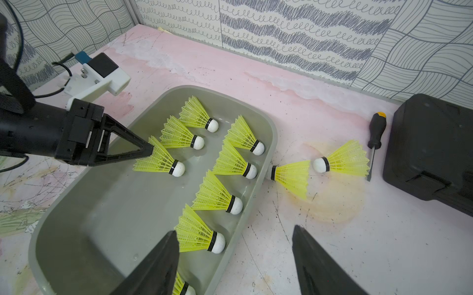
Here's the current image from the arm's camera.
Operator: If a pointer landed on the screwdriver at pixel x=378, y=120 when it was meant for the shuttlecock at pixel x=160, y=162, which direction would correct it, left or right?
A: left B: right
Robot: A
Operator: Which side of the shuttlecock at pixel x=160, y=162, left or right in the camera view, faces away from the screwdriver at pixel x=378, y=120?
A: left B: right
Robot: A
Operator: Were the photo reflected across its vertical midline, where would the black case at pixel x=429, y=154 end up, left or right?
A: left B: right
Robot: A
